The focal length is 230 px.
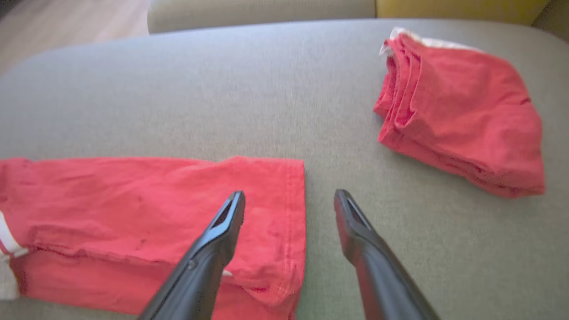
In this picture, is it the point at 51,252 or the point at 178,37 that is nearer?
the point at 51,252

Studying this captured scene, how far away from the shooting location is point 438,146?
0.638 ft

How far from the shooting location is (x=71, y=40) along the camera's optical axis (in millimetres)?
1259

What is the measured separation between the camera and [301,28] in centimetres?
35.4

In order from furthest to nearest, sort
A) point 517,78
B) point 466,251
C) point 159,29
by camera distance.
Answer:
point 159,29, point 517,78, point 466,251

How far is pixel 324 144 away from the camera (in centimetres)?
24.1

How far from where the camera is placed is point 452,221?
19.5 centimetres

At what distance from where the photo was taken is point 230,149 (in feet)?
0.822

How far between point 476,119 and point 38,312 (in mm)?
474

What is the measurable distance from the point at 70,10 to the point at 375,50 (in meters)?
2.167

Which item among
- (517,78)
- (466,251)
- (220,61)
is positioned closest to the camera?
(466,251)

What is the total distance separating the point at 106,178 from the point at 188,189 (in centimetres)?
9.9

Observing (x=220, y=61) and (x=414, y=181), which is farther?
(x=220, y=61)

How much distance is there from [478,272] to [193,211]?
24.3 cm

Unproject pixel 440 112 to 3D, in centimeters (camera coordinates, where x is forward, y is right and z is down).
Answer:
(20.1, 14.0, -4.2)

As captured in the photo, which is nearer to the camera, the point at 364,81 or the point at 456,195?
the point at 456,195

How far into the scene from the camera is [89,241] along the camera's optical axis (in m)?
0.212

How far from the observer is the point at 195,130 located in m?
0.268

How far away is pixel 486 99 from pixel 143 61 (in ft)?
1.502

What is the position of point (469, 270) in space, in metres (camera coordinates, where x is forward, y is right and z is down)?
(0.177, 0.148, 0.088)

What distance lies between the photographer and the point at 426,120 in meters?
0.189

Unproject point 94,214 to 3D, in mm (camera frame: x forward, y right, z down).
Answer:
(224, -191, 55)

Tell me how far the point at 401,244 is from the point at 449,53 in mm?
212
